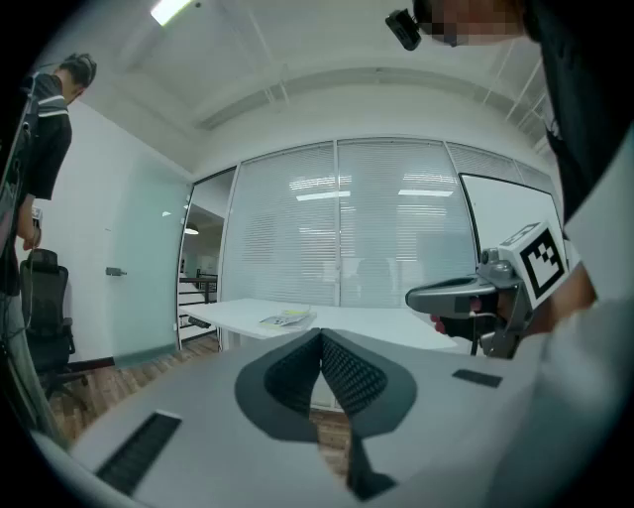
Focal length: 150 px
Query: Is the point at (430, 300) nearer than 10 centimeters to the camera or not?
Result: No.
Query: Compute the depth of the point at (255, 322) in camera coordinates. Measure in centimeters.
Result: 58.6 centimeters.
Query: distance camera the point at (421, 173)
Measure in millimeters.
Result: 1011 millimeters.
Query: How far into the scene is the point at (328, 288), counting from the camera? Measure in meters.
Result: 1.062 meters.
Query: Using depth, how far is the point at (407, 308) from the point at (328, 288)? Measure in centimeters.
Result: 57.8 centimeters.
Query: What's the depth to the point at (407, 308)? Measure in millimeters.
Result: 909 millimeters.
